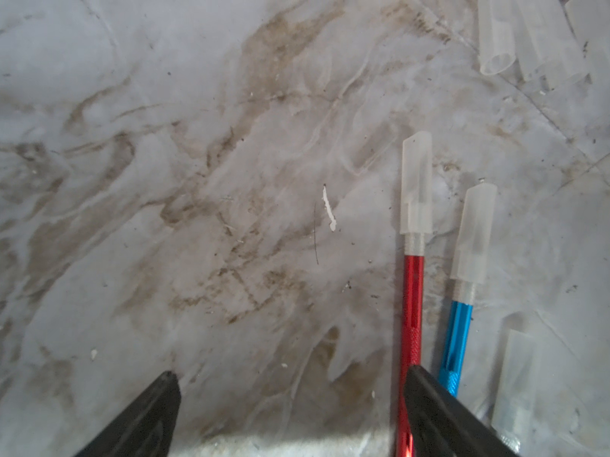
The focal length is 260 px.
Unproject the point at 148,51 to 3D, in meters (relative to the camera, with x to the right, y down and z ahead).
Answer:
(-0.068, -0.071, 0.108)

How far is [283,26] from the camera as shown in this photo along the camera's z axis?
0.12 m

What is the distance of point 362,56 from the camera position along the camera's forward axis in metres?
0.12

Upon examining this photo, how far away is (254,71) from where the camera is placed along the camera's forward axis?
0.12 meters

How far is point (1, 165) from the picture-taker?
0.10m

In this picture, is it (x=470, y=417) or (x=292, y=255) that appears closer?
(x=470, y=417)

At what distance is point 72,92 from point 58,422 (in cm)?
12.4

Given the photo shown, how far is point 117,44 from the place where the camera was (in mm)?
107

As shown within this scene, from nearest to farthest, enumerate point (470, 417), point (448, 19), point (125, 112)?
point (470, 417) → point (125, 112) → point (448, 19)

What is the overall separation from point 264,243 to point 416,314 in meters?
0.07

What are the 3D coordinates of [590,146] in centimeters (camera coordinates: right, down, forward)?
(13.8, -3.7, 13.7)

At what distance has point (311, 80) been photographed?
0.389 ft

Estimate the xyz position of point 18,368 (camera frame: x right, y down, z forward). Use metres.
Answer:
(-0.111, 0.051, 0.090)

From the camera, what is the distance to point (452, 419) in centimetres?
7.0

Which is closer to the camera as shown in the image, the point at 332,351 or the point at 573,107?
the point at 332,351

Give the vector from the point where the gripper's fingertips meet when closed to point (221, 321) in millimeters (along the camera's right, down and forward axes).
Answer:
(-28, -17, 10)

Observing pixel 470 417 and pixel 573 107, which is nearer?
pixel 470 417

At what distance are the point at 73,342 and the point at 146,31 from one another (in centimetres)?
12.5

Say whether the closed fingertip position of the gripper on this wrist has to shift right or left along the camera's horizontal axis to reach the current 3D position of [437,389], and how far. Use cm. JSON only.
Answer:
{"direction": "right", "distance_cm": 4.8}

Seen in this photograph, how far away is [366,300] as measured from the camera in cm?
11.3

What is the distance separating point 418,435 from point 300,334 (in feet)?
0.16

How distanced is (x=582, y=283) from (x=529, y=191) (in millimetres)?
47

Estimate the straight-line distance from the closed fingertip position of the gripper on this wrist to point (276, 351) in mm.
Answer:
14

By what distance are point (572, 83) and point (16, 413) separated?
0.28 meters

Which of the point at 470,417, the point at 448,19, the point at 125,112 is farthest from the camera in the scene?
the point at 448,19

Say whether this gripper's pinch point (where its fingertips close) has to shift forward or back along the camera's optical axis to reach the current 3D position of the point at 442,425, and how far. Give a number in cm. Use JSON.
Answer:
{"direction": "back", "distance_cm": 2.0}

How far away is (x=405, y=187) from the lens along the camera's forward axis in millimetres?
120
